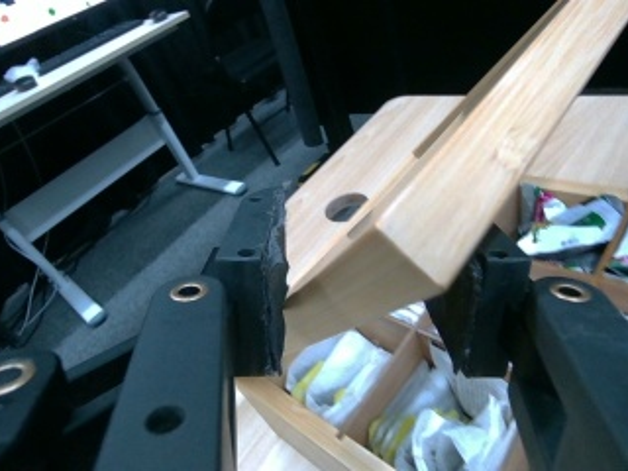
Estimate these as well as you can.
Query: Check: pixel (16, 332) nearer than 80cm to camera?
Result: No.
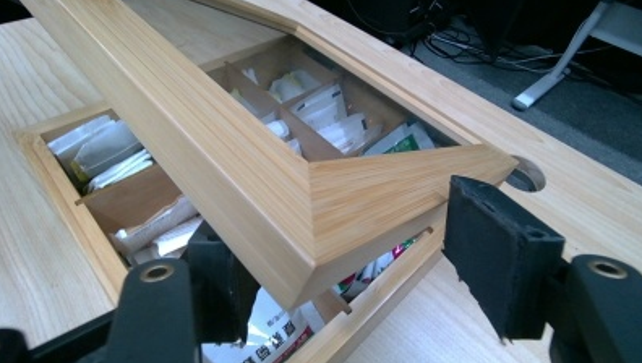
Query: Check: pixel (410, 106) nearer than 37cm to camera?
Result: Yes.
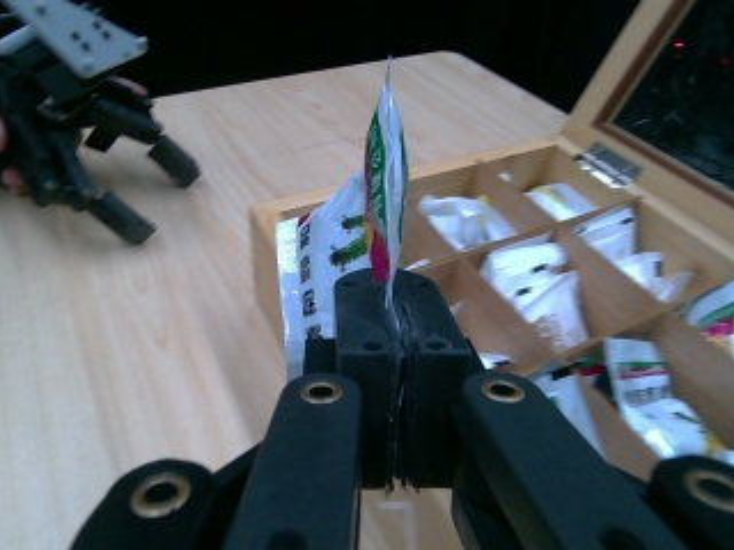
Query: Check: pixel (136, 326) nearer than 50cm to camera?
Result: Yes.
